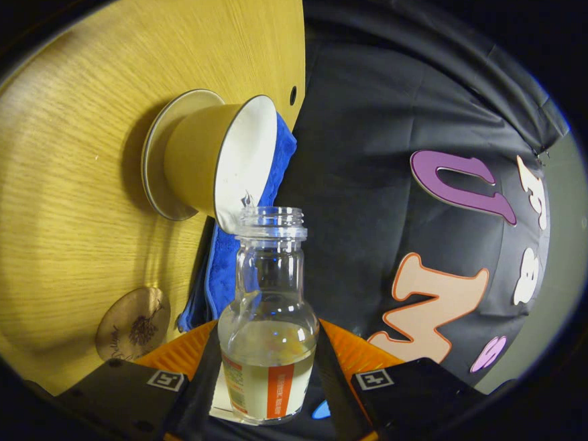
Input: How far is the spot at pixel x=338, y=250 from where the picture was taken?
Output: about 535 millimeters
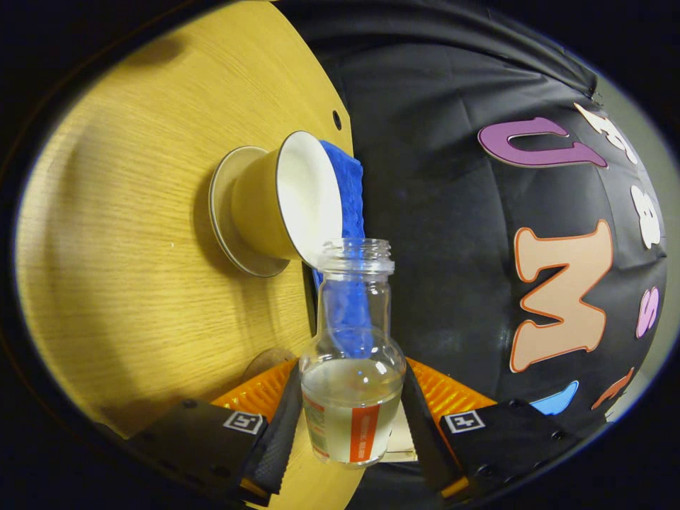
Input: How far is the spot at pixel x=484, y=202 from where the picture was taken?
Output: about 452 millimeters
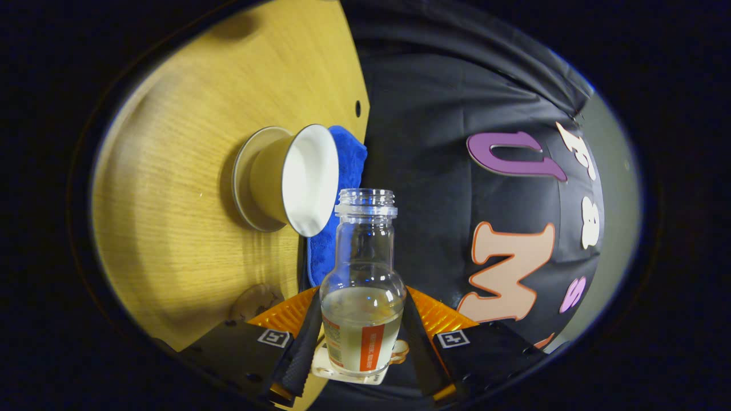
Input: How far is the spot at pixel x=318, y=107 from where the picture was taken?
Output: about 272 millimeters
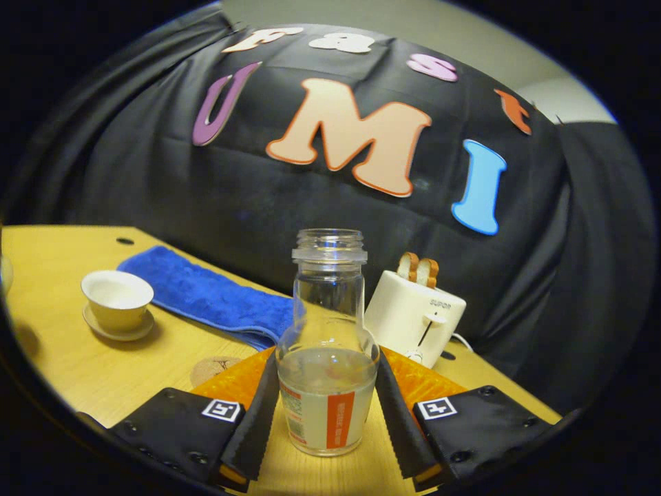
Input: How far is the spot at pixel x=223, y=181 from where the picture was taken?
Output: about 556 millimeters
